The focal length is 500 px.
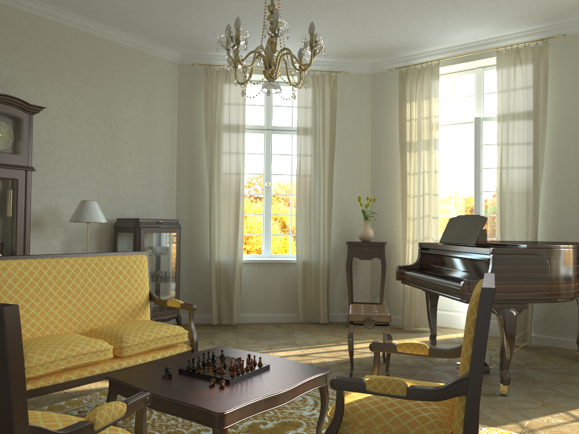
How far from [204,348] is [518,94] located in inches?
178

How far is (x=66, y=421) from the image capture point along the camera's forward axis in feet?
5.99

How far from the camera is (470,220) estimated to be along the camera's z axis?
458cm

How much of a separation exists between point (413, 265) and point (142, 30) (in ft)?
13.5

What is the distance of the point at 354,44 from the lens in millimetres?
6289

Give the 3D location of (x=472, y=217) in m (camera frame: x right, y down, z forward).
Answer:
(1.67, 0.00, 4.56)

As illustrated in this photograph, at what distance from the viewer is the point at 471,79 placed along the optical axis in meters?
6.56

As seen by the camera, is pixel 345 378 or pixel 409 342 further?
pixel 409 342

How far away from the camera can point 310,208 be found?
22.2ft

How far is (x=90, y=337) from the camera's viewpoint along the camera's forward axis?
346 centimetres

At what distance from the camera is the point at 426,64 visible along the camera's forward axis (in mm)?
6612

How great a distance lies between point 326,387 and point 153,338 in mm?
1300

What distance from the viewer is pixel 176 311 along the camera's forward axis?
19.7ft

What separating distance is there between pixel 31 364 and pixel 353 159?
512 centimetres

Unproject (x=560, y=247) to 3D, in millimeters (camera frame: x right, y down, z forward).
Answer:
(2147, 244, 3978)

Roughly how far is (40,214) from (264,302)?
301 centimetres

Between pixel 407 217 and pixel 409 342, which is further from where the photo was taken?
pixel 407 217

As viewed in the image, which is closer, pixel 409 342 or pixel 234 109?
pixel 409 342

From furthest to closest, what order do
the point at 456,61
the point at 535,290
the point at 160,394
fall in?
the point at 456,61
the point at 535,290
the point at 160,394

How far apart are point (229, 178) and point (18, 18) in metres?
2.91

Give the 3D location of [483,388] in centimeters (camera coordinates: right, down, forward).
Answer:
(158, 140, 410)

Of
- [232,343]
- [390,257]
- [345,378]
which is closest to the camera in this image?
[345,378]

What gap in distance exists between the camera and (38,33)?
207 inches
